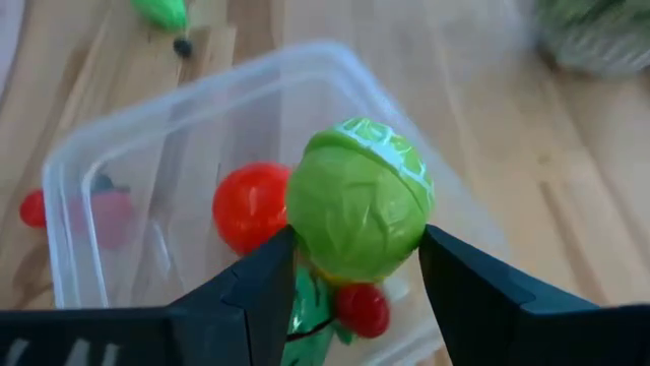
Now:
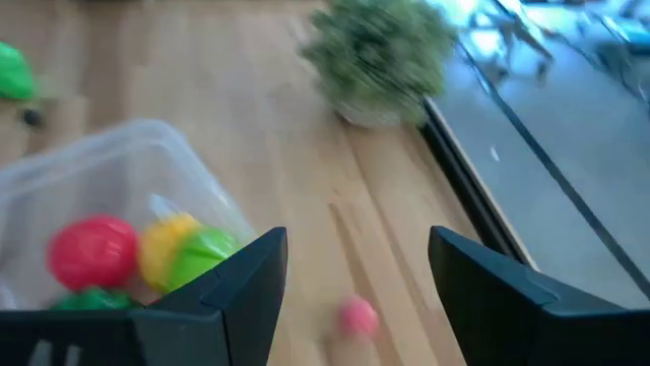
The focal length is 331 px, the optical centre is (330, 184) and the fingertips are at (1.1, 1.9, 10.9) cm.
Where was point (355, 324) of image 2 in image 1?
out of view
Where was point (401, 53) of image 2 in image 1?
out of view
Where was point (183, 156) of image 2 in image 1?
[358, 86]
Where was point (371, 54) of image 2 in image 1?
out of view
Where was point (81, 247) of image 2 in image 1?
[243, 198]
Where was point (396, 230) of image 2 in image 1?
[640, 220]
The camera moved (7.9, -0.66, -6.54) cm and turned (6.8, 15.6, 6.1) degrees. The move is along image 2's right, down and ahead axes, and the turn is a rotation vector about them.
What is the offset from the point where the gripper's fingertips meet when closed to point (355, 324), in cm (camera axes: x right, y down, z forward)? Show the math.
Same point in image 1: out of view, so can't triangulate
Estimated depth ≈ 24.4 cm
Right of the camera = (x − centre x) × depth / focal length = (355 − 330) × 24.4 / 331 = 1.8 cm
Down from the camera = (y − centre y) × depth / focal length = (324 − 184) × 24.4 / 331 = 10.3 cm
From the fingertips = (right, down, depth) − fingertips = (1.8, 10.3, 24.4) − (1.1, 1.9, 10.9) = (0.7, 8.4, 13.5) cm
Between the fingers? no
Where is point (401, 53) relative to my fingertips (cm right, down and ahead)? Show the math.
Same point in image 1: out of view, so can't triangulate
Estimated depth ≈ 29.1 cm
Right of the camera = (x − centre x) × depth / focal length = (401 − 330) × 29.1 / 331 = 6.2 cm
Down from the camera = (y − centre y) × depth / focal length = (53 − 184) × 29.1 / 331 = -11.5 cm
From the fingertips = (right, down, depth) − fingertips = (6.2, -11.5, 29.1) − (1.1, 1.9, 10.9) = (5.1, -13.4, 18.2) cm
Between the fingers? no
